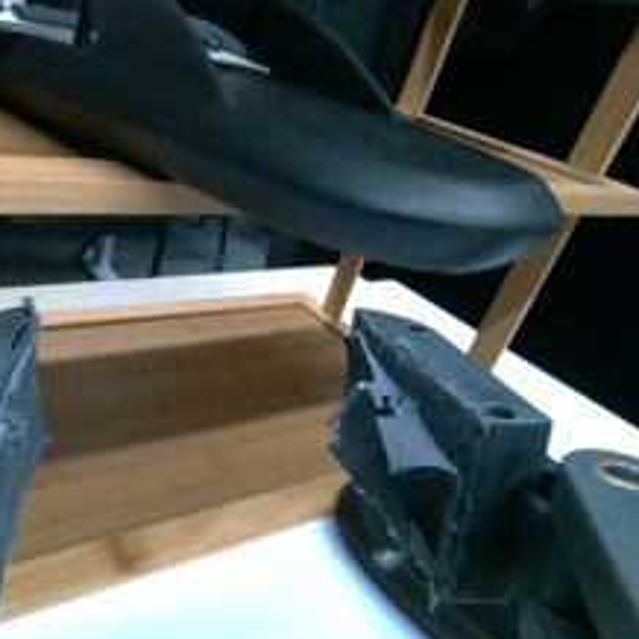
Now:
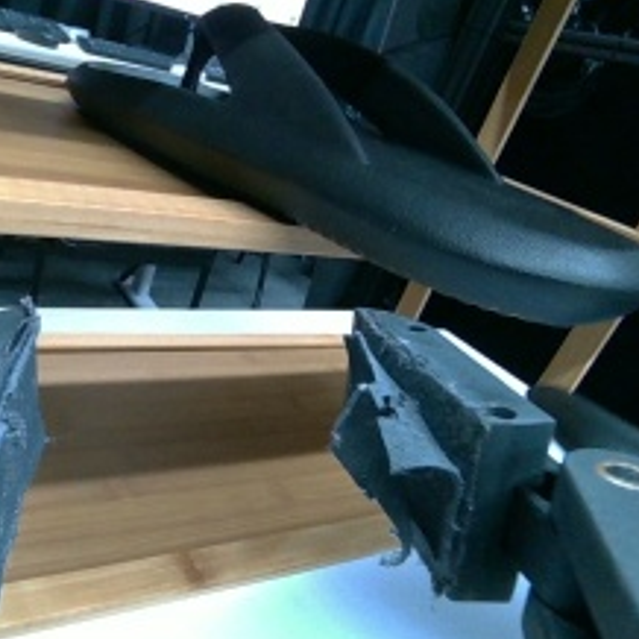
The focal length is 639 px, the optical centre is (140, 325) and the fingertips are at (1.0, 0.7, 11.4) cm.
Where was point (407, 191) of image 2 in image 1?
[275, 134]
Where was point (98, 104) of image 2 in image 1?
out of view
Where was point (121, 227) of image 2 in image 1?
out of view
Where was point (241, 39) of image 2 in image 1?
out of view
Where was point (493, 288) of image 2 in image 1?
[367, 234]
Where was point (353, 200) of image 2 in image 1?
[217, 148]
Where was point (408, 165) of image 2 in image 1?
[297, 107]
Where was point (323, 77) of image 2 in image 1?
[215, 19]
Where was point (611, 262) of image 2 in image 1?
[497, 197]
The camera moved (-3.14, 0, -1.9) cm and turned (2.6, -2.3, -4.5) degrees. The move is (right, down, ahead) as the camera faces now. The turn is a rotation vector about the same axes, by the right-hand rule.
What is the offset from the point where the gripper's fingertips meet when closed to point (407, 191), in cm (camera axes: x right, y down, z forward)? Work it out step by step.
Match in image 1: (275, 134)
Lens distortion: small
With the camera's turn undone = (275, 134) rotated by (-2.6, 2.3, 4.5) degrees = (314, 176)
Shift in x = 314 - 407 = -93 px
Pixels from centre = 314 - 140 = 174 px
Depth = (focal length * move right - pixels from centre * move ahead) / shift = (639 * (-3.14) - 174 * (-1.9)) / (-93) = (-2006.46 - (-330.6)) / (-93) = -1675.86 / (-93) = 18.0 cm
Right of the camera = (x - centre x) * depth / focal length = (407 - 140) * 18.0 / 639 = 7.5 cm
Down from the camera = (y - centre y) * depth / focal length = (191 - 325) * 18.0 / 639 = -3.8 cm
Offset = (right, down, depth) - fingertips = (7.5, -3.8, 18.0) - (1.0, 0.7, 11.4) = (6.5, -4.5, 6.6) cm
Between the fingers? no
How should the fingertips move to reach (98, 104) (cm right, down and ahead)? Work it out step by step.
Match in image 1: out of view, so can't triangulate
Depth by eye ~ 28.1 cm
Right of the camera = (x - centre x) * depth / focal length = (98 - 140) * 28.1 / 639 = -1.8 cm
Down from the camera = (y - centre y) * depth / focal length = (104 - 325) * 28.1 / 639 = -9.7 cm
Offset = (right, down, depth) - fingertips = (-1.8, -9.7, 28.1) - (1.0, 0.7, 11.4) = (-2.8, -10.4, 16.7) cm
Between the fingers? no
